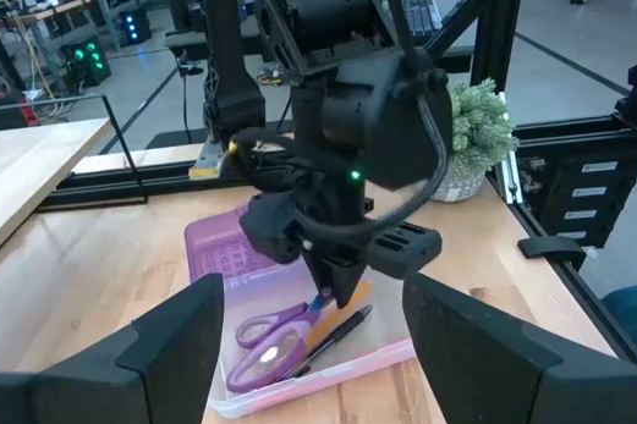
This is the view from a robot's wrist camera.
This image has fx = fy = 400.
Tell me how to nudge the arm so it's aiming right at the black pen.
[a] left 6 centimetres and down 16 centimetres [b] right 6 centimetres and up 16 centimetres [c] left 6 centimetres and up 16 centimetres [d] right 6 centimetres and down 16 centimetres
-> [d] right 6 centimetres and down 16 centimetres
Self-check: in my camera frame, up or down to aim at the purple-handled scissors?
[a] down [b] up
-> [a] down
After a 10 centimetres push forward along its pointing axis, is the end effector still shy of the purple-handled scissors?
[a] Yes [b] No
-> [a] Yes
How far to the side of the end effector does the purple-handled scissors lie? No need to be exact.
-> Left 2 centimetres
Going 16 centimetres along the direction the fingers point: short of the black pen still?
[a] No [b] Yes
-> [b] Yes
